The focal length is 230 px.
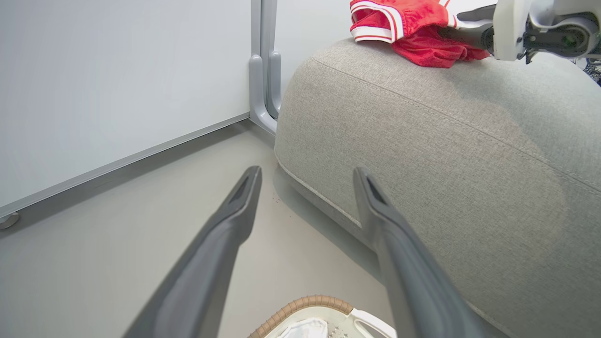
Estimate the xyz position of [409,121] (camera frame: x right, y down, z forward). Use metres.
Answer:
(0.134, -0.050, 0.284)

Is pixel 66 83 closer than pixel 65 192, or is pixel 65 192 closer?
pixel 66 83

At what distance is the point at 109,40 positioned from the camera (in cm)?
35.4

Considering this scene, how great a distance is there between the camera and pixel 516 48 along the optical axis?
0.24 metres

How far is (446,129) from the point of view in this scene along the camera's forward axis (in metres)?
0.27

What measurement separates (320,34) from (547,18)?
0.62 metres

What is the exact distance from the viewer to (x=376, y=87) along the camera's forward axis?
30.8cm

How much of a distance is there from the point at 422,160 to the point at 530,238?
13.8 cm

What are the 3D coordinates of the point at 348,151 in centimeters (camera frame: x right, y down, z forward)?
(6.8, -1.5, 33.8)

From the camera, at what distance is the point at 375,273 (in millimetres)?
445

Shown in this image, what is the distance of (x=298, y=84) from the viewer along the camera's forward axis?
1.241ft

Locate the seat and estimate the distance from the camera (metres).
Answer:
(422, 141), 0.276 metres

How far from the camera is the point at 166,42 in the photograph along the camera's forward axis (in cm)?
42.1

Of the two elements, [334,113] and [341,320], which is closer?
[341,320]

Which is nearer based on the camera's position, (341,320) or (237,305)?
(341,320)

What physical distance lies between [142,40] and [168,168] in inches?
11.61

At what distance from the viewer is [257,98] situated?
0.66 meters

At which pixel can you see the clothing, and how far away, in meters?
[409, 27], 0.314 meters

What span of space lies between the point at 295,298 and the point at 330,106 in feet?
1.08
